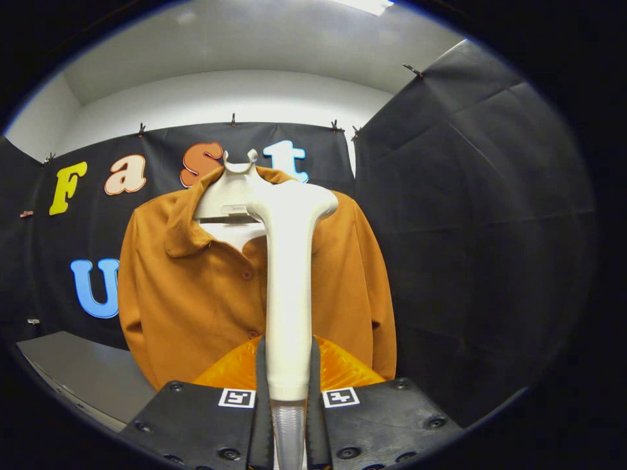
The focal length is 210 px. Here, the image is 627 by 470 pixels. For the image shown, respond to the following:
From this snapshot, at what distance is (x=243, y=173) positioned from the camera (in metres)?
0.329

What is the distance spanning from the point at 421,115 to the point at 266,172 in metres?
0.695

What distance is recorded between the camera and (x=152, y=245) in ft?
0.843

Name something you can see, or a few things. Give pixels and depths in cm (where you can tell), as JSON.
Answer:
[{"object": "brown-orange buttoned shirt", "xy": [194, 293], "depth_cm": 25.5}, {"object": "ribbed grey hose", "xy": [289, 434]}, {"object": "white hanger", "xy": [228, 192]}, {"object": "white garment steamer", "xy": [289, 288], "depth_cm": 12.5}]

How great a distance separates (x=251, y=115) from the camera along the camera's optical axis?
0.987 metres

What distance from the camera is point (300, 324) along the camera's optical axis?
0.376 ft

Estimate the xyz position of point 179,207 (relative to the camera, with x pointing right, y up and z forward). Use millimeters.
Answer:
(-198, 50, 272)

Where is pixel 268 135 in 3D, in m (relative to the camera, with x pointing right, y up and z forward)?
(-0.215, 0.583, 0.961)

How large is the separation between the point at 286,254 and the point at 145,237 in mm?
270

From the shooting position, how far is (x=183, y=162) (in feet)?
2.576

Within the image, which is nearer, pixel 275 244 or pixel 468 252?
pixel 275 244

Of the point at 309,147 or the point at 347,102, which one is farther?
the point at 347,102

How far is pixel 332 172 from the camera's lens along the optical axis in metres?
1.053

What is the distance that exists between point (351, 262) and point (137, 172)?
0.997 m

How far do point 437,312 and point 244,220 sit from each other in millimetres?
631

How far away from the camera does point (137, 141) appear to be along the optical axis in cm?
69.5

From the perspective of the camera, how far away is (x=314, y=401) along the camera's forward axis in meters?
0.059

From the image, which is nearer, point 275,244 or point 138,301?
point 275,244
